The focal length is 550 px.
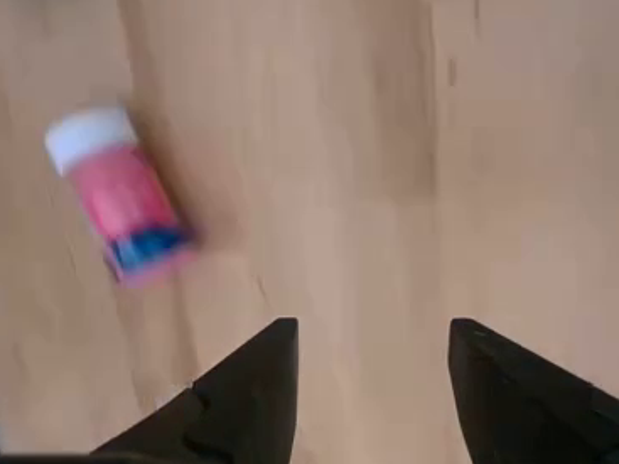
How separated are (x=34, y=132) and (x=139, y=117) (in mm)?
74

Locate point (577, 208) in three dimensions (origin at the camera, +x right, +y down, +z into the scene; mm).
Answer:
(97, -8, 193)

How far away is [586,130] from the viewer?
0.19 meters

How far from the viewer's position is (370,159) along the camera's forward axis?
22.2cm

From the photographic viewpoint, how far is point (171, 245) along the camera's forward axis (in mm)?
245

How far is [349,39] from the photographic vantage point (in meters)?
0.21

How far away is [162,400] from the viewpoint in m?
0.31

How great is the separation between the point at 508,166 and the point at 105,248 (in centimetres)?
17.3

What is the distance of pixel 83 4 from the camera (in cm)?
26.6

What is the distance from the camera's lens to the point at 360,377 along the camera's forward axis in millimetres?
249

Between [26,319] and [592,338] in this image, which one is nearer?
[592,338]

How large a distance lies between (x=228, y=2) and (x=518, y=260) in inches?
6.26

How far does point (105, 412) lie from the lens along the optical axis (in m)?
0.33

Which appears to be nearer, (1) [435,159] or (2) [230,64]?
(1) [435,159]

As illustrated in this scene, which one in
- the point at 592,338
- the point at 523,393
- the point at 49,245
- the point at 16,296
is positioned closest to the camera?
the point at 523,393

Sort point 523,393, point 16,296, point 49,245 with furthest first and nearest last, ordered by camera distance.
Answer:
point 16,296, point 49,245, point 523,393

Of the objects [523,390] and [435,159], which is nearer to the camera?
[523,390]

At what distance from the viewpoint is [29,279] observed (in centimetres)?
33.2

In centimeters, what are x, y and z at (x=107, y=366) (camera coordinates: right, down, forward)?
(-11.8, 7.9, 32.2)

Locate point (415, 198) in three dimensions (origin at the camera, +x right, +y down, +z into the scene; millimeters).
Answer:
(43, -13, 218)

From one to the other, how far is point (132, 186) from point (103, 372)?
139mm

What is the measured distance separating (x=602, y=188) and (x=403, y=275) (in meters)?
0.08

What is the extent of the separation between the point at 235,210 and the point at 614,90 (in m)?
0.16
